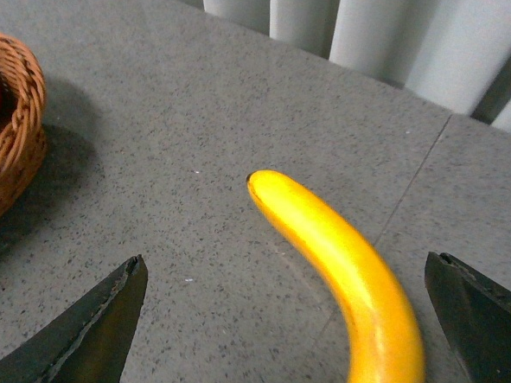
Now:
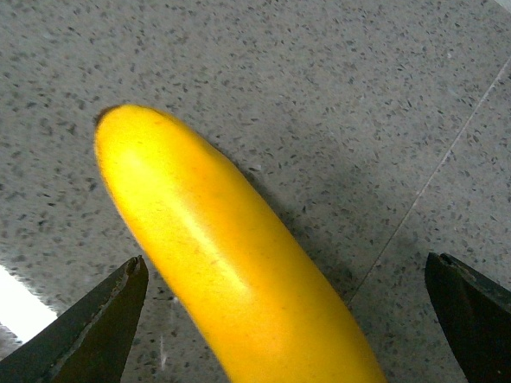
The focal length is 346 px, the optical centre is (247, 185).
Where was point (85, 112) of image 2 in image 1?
[234, 181]
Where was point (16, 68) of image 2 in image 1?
[205, 168]
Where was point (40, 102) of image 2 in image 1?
[215, 180]
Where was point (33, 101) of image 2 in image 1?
[213, 180]
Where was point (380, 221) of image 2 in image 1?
[381, 213]
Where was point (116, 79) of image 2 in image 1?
[245, 167]
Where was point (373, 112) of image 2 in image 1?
[370, 164]
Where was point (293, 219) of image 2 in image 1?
hidden
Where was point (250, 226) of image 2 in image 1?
[314, 202]
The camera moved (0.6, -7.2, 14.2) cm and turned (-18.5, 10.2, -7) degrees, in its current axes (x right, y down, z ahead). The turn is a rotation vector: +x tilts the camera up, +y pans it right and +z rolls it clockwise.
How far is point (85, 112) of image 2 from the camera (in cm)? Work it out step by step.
In image 1: (234, 181)
Lens distortion: small
Corrected for the turn = (234, 181) rotated by (18.5, -10.2, 7) degrees = (176, 57)
Shift in x = 176 - 85 = 91 px
Pixels from centre = 176 - 247 = -71 px
Depth = (focal length * move right - pixels from centre * move ahead) / shift = (346 * 0.6 - (-71) * 14.2) / 91 = (207.6 - (-1008.2)) / 91 = 1215.8 / 91 = 13.4 cm
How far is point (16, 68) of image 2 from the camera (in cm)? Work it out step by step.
In image 1: (205, 168)
Lens distortion: small
Corrected for the turn = (205, 168) rotated by (18.5, -10.2, 7) degrees = (144, 37)
Shift in x = 144 - 16 = 128 px
Pixels from centre = 144 - 247 = -103 px
Depth = (focal length * move right - pixels from centre * move ahead) / shift = (346 * 0.6 - (-103) * 14.2) / 128 = (207.6 - (-1462.6)) / 128 = 1670.2 / 128 = 13.0 cm
